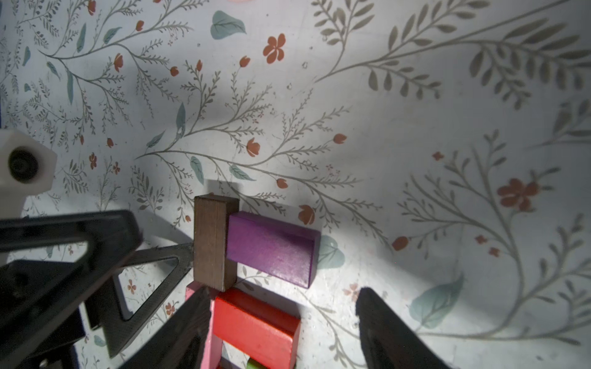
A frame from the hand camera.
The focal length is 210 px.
Q: Is the dark brown rectangular block at column 212, row 243 leftwards compared to the claw?
A: Yes
Q: Is the short purple rectangular block at column 271, row 249 at a distance of less than 0.063 m from the tips of the gripper fingers?
A: Yes
Q: What is the depth gap between the gripper fingertips and the dark brown rectangular block at column 212, row 243, along the approach direction only, in meters?
A: 0.049 m
